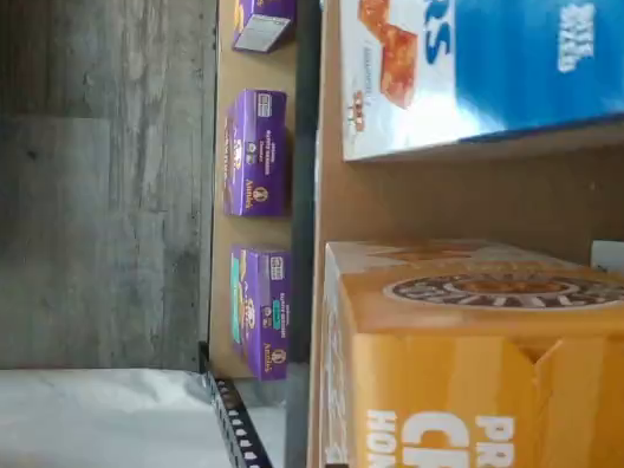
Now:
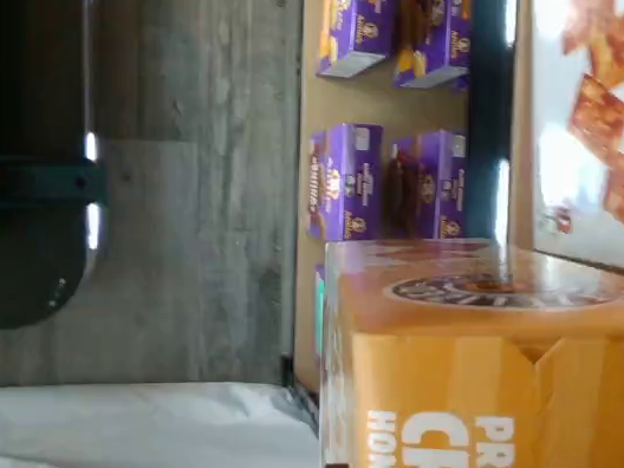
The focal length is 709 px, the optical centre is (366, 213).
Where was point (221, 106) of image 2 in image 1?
[135, 83]
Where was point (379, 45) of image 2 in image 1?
[284, 9]
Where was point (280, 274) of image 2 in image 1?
[198, 257]
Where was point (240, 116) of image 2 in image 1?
[155, 92]
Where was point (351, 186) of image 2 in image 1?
[252, 153]
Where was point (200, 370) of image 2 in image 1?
[112, 356]
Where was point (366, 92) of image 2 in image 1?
[280, 67]
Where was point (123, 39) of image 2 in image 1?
[31, 11]
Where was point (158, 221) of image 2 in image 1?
[67, 200]
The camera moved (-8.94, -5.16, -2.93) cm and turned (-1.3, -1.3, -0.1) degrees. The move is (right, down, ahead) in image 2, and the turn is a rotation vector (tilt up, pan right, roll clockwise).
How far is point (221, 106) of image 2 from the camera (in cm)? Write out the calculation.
In image 1: (135, 83)
Lens distortion: small
Corrected for the turn = (135, 83) rotated by (1.3, 1.3, 0.1) degrees = (152, 67)
Parallax in x = 152 - 221 = -69 px
Pixels from centre = 152 - 366 = -214 px
Depth = (focal length · move right - pixels from centre · move ahead) / parallax = (709 · (-8.94) - (-214) · (-2.93)) / (-69) = (-6338.46 - 627.02) / (-69) = -6965.48 / (-69) = 100.9 cm
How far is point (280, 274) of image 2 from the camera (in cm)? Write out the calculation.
In image 1: (198, 257)
Lens distortion: small
Corrected for the turn = (198, 257) rotated by (1.3, 1.3, 0.1) degrees = (215, 240)
Parallax in x = 215 - 280 = -65 px
Pixels from centre = 215 - 366 = -151 px
Depth = (focal length · move right - pixels from centre · move ahead) / parallax = (709 · (-8.94) - (-151) · (-2.93)) / (-65) = (-6338.46 - 442.43) / (-65) = -6780.89 / (-65) = 104.3 cm
